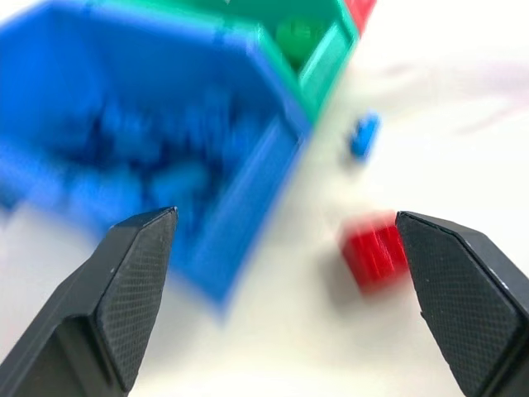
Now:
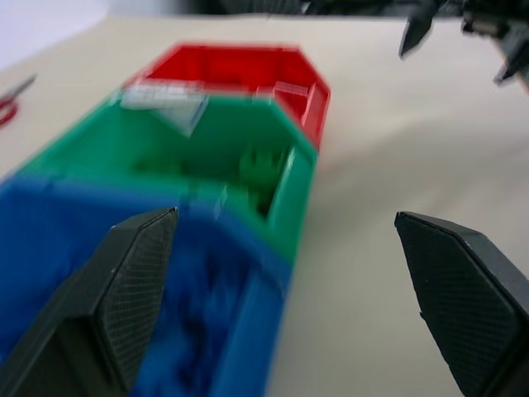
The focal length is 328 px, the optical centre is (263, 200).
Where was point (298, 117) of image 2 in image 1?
out of view
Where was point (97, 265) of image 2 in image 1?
on the gripper
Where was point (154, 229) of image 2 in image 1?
on the gripper
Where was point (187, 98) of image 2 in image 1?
out of view
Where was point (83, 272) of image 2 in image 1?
on the gripper
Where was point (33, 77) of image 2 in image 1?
out of view
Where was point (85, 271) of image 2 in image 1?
on the gripper
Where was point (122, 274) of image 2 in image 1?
on the gripper
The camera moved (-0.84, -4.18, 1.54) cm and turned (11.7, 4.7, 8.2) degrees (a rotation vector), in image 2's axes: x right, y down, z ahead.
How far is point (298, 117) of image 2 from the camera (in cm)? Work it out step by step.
In image 1: out of view, so can't triangulate
Depth by eye ≈ 30.6 cm
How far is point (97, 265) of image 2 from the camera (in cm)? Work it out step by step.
In image 1: it moves with the camera, so can't triangulate
Depth by eye ≈ 6.4 cm
